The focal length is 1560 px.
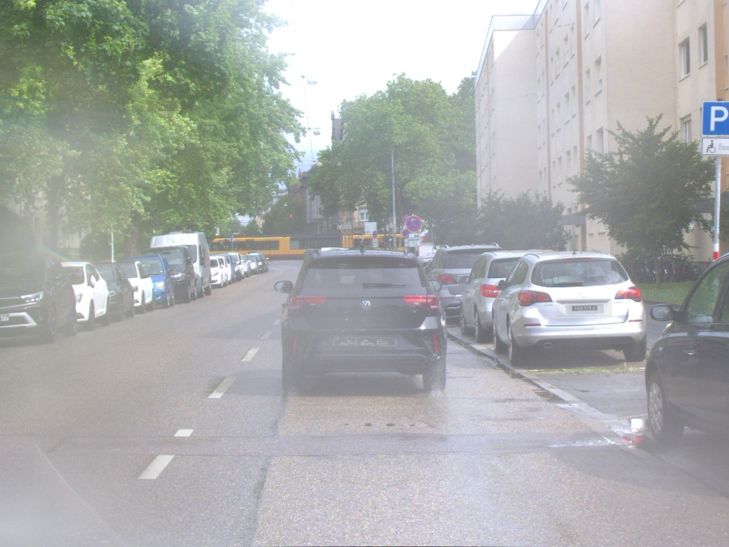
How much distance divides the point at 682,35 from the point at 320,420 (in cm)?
4768

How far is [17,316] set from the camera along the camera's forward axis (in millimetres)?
26280

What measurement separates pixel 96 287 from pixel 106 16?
6502 mm

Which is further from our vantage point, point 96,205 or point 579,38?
point 579,38

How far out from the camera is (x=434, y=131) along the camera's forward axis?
55.0 meters

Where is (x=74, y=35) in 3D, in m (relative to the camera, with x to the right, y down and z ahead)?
(-5.09, -4.16, 27.50)

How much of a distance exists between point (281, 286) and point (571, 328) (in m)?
5.43

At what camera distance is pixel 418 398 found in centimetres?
1587

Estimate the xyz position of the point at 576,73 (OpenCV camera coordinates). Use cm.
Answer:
(1052, -985, 7739)

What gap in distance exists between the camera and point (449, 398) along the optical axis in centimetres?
1579

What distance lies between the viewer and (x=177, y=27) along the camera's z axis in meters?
29.8

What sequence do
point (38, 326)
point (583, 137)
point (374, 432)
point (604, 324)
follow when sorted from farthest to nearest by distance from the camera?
1. point (583, 137)
2. point (38, 326)
3. point (604, 324)
4. point (374, 432)

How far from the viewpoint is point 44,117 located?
44.8 meters

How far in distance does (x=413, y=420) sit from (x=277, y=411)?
1.41 m

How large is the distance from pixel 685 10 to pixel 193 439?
162ft

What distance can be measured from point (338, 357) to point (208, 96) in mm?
20856

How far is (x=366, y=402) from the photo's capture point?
15742mm

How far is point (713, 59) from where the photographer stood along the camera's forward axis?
176 feet

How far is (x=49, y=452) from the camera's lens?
11.8 metres

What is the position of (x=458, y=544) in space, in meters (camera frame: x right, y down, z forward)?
(0.49, 1.41, 8.19)

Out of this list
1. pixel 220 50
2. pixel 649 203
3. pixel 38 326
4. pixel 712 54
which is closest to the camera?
pixel 38 326

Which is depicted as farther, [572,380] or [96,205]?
[96,205]

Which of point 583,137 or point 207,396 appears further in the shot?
point 583,137
